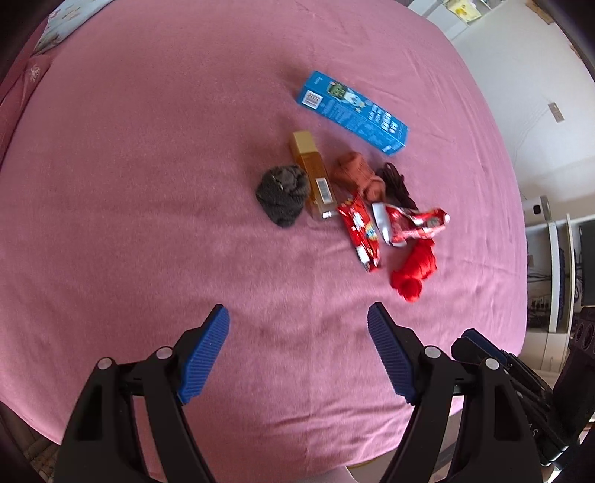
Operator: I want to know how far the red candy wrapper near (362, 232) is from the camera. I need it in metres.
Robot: 0.274 metres
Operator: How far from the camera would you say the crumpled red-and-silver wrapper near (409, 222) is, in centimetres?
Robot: 27.1 centimetres
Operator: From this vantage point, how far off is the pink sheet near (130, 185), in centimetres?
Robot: 22.4 centimetres
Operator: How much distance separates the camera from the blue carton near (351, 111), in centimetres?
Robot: 27.8 centimetres
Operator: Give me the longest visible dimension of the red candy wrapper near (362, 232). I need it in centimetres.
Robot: 9.4 centimetres
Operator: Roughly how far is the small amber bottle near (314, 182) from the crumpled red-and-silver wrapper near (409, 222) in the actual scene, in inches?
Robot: 5.2 inches
